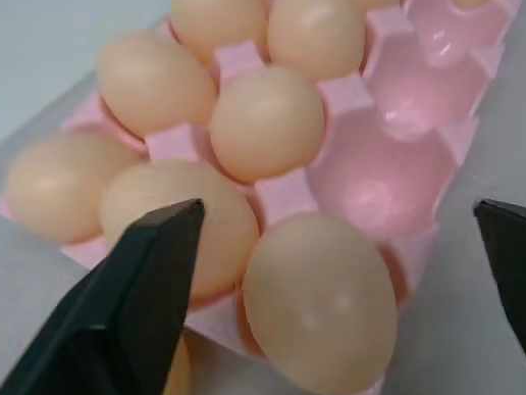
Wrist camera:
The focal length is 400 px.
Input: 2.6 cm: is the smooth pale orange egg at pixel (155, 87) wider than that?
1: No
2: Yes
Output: 2
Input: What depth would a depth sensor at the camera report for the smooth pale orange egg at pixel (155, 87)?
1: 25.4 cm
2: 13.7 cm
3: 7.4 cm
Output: 2
